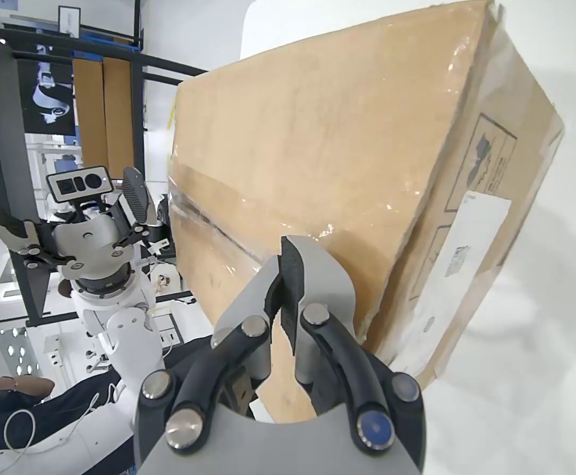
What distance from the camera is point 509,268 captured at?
194 millimetres

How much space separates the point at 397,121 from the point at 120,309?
1.375 feet

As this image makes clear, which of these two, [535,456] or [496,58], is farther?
[535,456]

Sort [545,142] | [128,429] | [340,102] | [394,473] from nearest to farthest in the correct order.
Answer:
[394,473]
[340,102]
[545,142]
[128,429]

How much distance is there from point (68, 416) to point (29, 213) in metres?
0.605

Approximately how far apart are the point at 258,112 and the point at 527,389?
288 mm

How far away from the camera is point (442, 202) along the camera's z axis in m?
0.090

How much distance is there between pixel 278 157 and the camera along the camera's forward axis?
0.455ft

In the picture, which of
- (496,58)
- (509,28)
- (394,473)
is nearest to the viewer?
(394,473)

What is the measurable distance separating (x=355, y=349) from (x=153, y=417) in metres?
0.053

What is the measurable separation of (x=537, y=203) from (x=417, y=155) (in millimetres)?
165

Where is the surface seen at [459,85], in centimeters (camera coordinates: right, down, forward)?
(5.1, -4.5, 7.4)

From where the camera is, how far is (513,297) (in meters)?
0.194

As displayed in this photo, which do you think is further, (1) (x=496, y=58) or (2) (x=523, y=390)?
(2) (x=523, y=390)

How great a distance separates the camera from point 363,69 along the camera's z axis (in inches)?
3.67

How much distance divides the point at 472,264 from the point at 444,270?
40 millimetres

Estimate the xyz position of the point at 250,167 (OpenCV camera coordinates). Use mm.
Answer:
(-25, -42, 164)

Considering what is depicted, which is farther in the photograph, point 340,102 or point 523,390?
point 523,390

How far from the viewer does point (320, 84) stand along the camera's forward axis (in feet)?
0.362

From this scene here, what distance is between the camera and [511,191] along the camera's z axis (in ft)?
0.435

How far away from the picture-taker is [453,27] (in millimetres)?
73

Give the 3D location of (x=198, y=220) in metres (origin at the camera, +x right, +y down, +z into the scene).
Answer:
(-0.088, -0.013, 0.251)

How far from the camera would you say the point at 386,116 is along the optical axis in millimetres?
87
